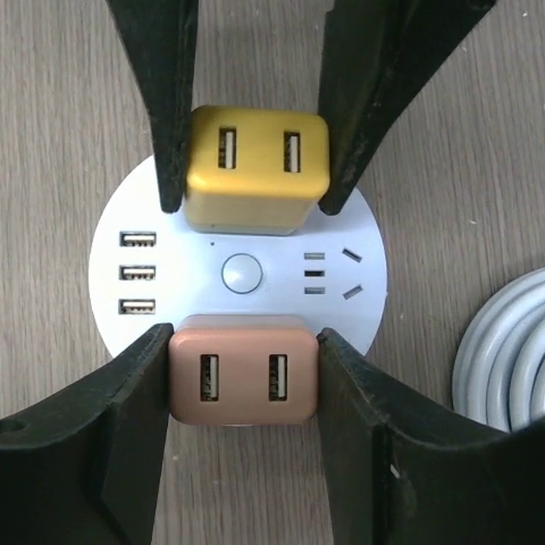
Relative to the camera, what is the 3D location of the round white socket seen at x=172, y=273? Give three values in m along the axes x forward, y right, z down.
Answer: (0.174, -0.028, -0.002)
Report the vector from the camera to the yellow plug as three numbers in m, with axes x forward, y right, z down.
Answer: (0.133, 0.002, -0.028)
